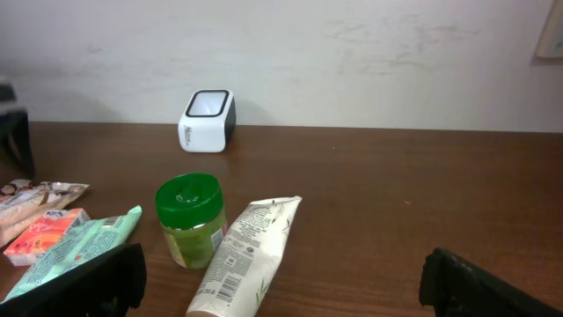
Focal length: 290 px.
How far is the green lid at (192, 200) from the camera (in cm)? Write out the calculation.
Physical size ≈ 6.1 cm
Endpoints: (157, 208), (220, 194)
Size in pixels = √((220 − 157)² + (208 − 194)²) = 65 px
Depth = focal length × physical size / size in pixels = 290 × 6.1 / 65 = 27.2 cm
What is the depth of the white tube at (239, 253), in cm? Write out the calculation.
Physical size ≈ 6.0 cm
Endpoints: (220, 244), (275, 272)
Size in pixels = √((275 − 220)² + (272 − 244)²) = 62 px
Depth = focal length × physical size / size in pixels = 290 × 6.0 / 62 = 28.1 cm
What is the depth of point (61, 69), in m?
0.672
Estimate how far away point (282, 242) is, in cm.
30.8
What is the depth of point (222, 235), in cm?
30.3
